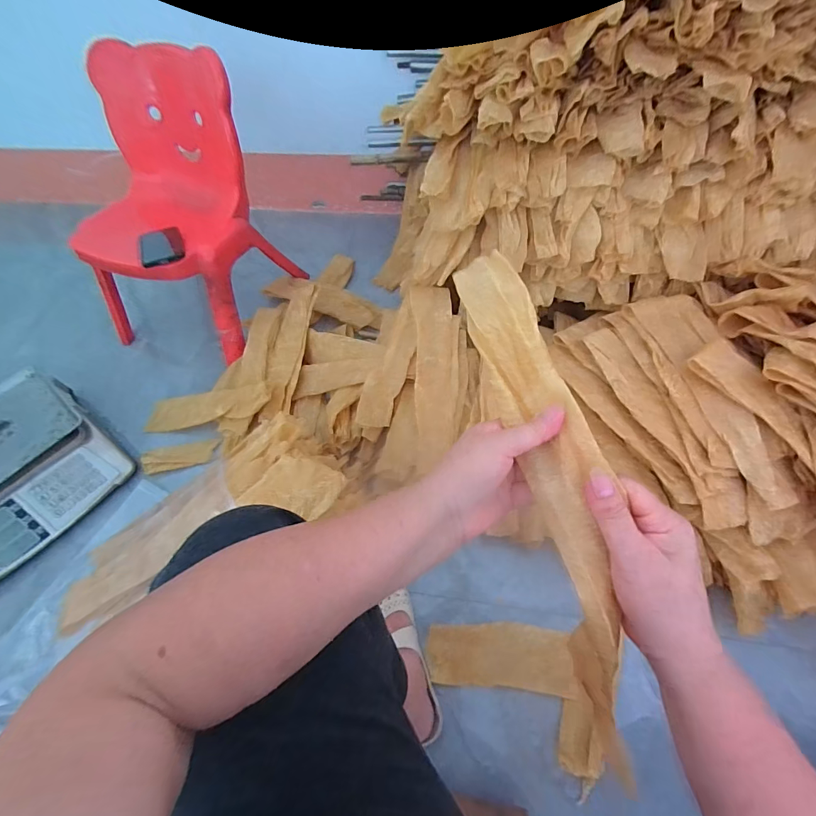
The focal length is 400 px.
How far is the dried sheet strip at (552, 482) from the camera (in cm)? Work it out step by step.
Edge pixels: (467, 264), (627, 778)
Physical span ≈ 41.3 cm
Span in pixels = √((627 − 467)² + (778 − 264)²) = 538 px
Depth = focal length × physical span ÷ span in pixels = 400 × 41.3 ÷ 538 = 30.7 cm
